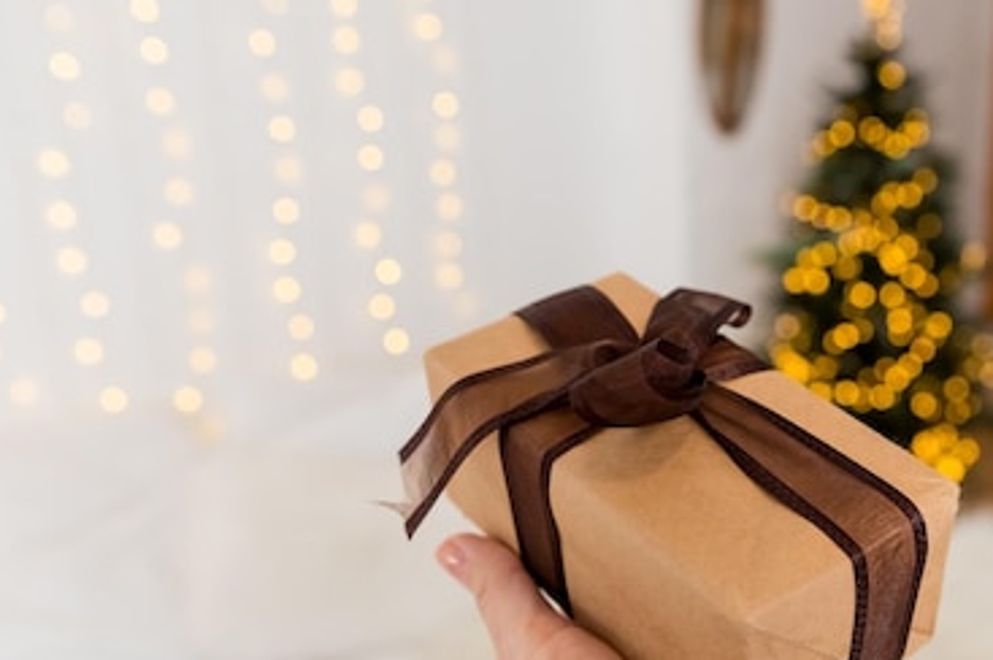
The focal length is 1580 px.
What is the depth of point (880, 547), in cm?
44.3
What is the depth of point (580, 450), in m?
0.477
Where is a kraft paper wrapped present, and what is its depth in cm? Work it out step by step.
Pixel: (688, 507)
Endpoints: (455, 339), (899, 658)
Apparent size = √((899 - 455)² + (658 - 339)²) = 547 px
Real size ≈ 16.0 cm
Distance = focal length × real size / apparent size = 1580 × 16.0 / 547 = 46.2 cm
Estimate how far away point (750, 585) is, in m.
0.432
